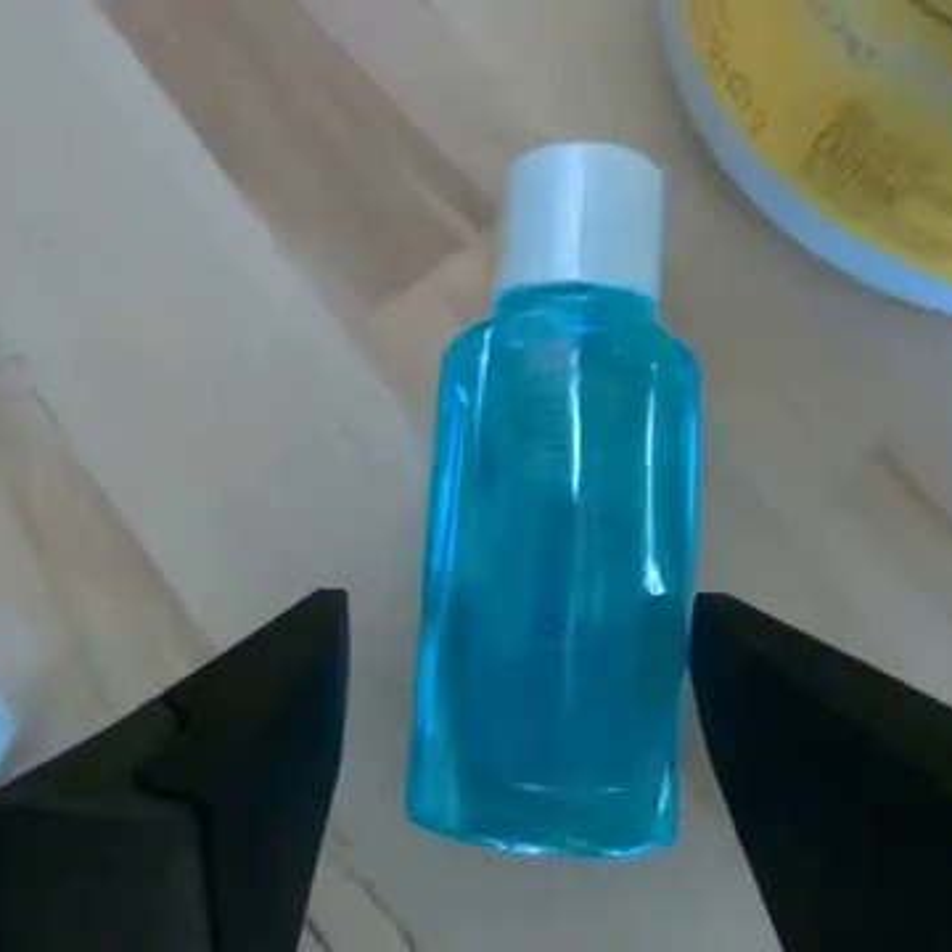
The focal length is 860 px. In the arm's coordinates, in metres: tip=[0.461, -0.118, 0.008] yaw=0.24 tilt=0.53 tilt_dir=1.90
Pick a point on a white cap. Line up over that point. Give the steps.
White cap: at (593, 247)
Spot straight below the gripper: (521, 625)
Gap right in the image ≈ 0.009 m
Gap up in the image ≈ 0.046 m
Image right, in the arm's axes = (cos(yaw), sin(yaw)) = (cos(0.24), sin(0.24)) = (0.971, 0.238)
Image up, in the arm's axes = (-sin(yaw), cos(yaw)) = (-0.238, 0.971)
Move = gap right × image right + gap up × image up = 0.009 × (0.971, 0.238) + 0.046 × (-0.238, 0.971) = (-0.002, 0.047) m
New position = tip + move = (0.461, -0.118) + (-0.002, 0.047) = (0.459, -0.071) m
Distance to move = √((-0.002)² + 0.047²) = 0.047 m
Already lined up (within 0.02 m)? 0.047 ≥ 0.02, so no
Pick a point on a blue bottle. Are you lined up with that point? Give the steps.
Blue bottle: at (564, 440)
Spot straight below the gripper: (521, 625)
Gap right in the image ≈ 0.005 m
Gap up in the image ≈ 0.021 m
Image right, in the arm's axes = (cos(yaw), sin(yaw)) = (cos(0.24), sin(0.24)) = (0.971, 0.238)
Image up, in the arm's axes = (-sin(yaw), cos(yaw)) = (-0.238, 0.971)
Move = gap right × image right + gap up × image up = 0.005 × (0.971, 0.238) + 0.021 × (-0.238, 0.971) = (0.000, 0.022) m
New position = tip + move = (0.461, -0.118) + (0.000, 0.022) = (0.461, -0.096) m
Distance to move = √(0.000² + 0.022²) = 0.022 m
Lined up (within 0.02 m)? 0.022 ≥ 0.02, so no
